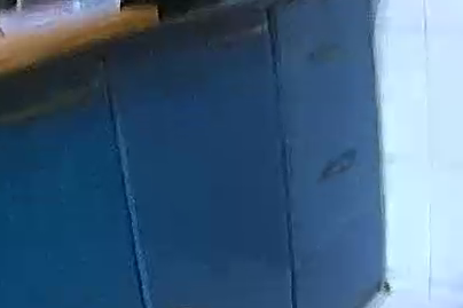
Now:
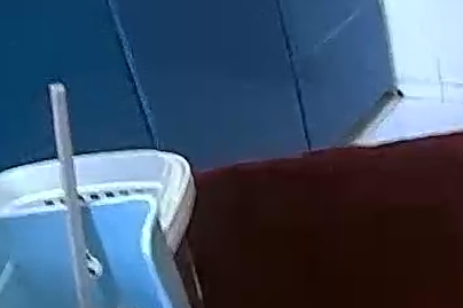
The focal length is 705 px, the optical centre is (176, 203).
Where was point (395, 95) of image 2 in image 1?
[384, 288]
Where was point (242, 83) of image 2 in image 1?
[243, 279]
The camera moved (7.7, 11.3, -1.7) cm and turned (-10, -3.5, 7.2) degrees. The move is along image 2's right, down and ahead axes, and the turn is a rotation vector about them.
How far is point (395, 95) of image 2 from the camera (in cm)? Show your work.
Match in image 1: (384, 288)
Lens distortion: too large to triangulate
Depth by eye ~ 168.8 cm
